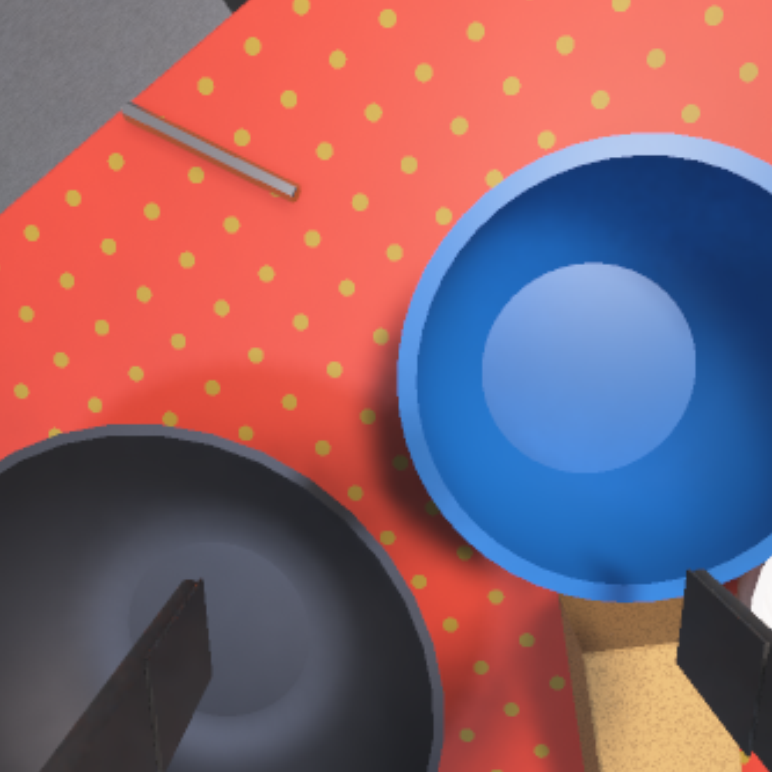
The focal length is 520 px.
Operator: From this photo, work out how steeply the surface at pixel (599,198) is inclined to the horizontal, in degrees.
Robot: 68°
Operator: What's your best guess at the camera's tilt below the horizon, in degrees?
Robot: 81°
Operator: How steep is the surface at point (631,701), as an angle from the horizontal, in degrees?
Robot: 0°
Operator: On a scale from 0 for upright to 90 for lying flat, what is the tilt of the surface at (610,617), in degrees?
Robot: 0°
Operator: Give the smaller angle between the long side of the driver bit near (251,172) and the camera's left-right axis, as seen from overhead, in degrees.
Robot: 26°
